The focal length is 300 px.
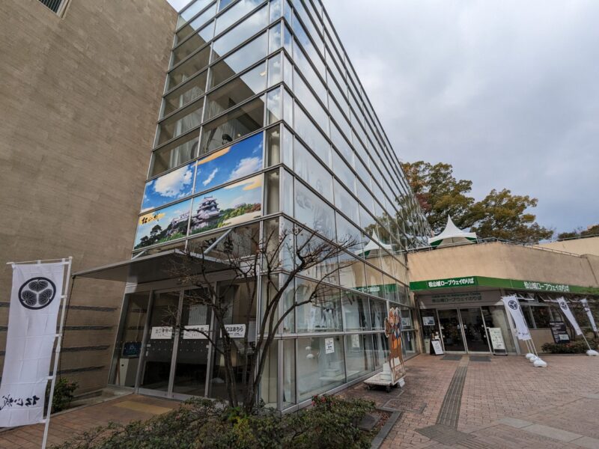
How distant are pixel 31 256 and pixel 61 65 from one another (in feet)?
20.6

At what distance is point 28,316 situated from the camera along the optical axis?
505cm

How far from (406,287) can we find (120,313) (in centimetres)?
1564

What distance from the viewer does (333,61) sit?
48.7ft

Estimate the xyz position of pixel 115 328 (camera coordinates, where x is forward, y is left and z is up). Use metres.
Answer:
(9.77, 6.07, -3.43)

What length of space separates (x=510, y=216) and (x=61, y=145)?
35.4 metres

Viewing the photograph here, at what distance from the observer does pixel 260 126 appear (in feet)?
30.2

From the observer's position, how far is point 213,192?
30.7 feet

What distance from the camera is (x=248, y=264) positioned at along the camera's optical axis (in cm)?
724

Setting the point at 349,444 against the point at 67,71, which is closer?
the point at 349,444

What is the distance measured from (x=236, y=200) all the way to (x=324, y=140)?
4760mm

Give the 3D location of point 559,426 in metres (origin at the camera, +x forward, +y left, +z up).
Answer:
(5.26, -4.63, -3.59)

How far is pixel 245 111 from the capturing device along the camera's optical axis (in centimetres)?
988

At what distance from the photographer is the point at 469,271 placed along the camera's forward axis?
17.6 metres

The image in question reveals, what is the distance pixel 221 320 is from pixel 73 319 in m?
6.74

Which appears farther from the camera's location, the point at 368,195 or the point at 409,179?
the point at 409,179

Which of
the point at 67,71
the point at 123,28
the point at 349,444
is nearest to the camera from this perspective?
the point at 349,444

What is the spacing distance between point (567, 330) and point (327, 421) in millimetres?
20241

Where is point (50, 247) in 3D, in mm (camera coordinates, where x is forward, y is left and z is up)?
(8562, 7210, -661)

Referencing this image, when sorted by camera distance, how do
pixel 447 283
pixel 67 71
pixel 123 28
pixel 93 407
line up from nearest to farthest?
pixel 93 407 → pixel 67 71 → pixel 123 28 → pixel 447 283

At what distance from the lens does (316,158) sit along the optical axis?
10.2m

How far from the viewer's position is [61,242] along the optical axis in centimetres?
881

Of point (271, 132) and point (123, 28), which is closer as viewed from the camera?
point (271, 132)
